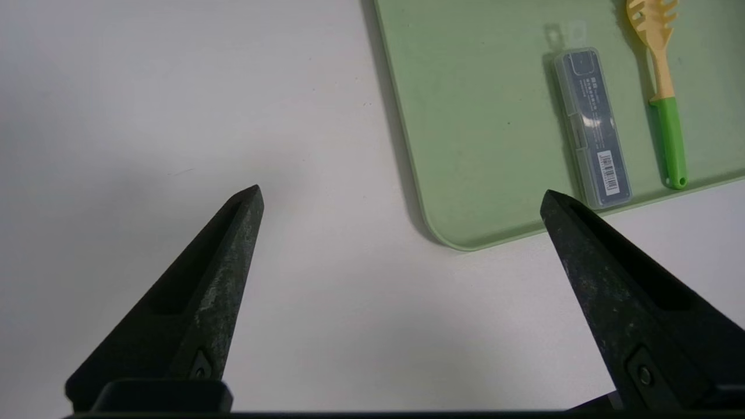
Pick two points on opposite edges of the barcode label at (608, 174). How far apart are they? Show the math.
Physical size ≈ 3.4 cm
Endpoints: (603, 151), (613, 194)
Apparent size = √((613 - 603)² + (194 - 151)²) = 44 px
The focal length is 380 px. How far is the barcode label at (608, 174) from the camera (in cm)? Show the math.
Distance = focal length × physical size / apparent size = 380 × 3.4 / 44 = 29.4 cm
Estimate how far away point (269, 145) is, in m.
0.250
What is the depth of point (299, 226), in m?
0.252
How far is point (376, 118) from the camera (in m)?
0.267
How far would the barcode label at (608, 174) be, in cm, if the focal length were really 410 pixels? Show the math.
Distance = focal length × physical size / apparent size = 410 × 3.4 / 44 = 31.7 cm
